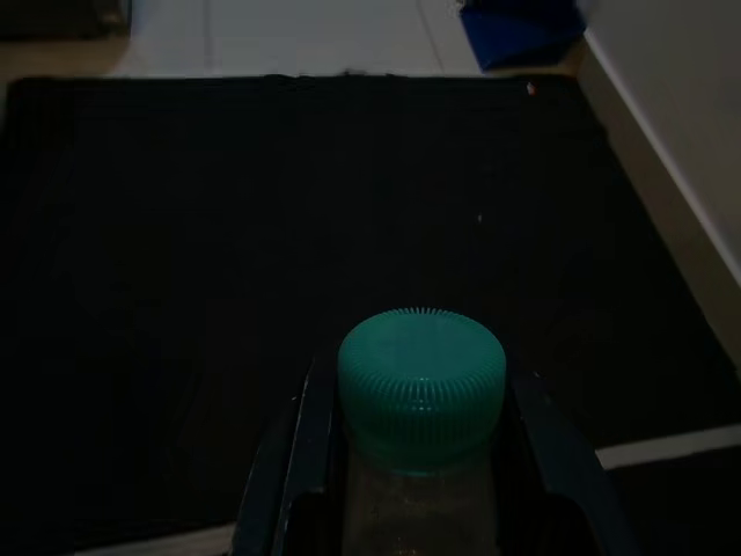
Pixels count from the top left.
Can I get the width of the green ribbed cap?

0.026m

